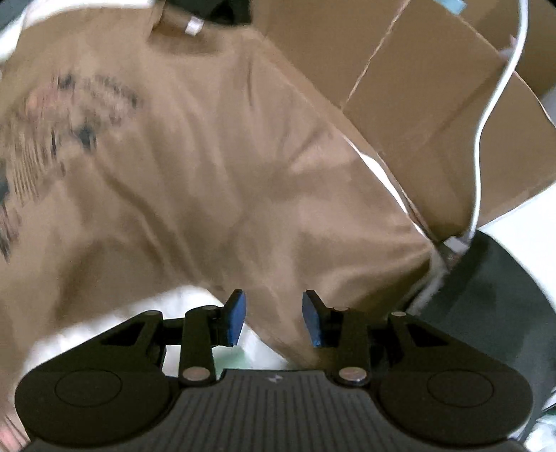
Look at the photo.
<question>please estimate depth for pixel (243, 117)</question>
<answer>28.8 cm</answer>
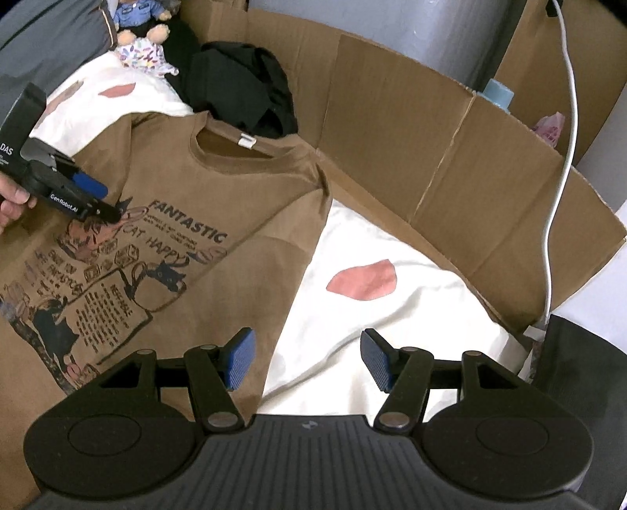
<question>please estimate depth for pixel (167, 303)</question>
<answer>25.5 cm</answer>
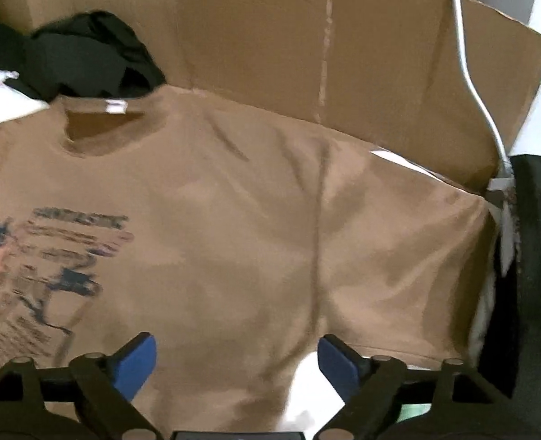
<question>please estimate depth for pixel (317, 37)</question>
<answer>35.3 cm</answer>
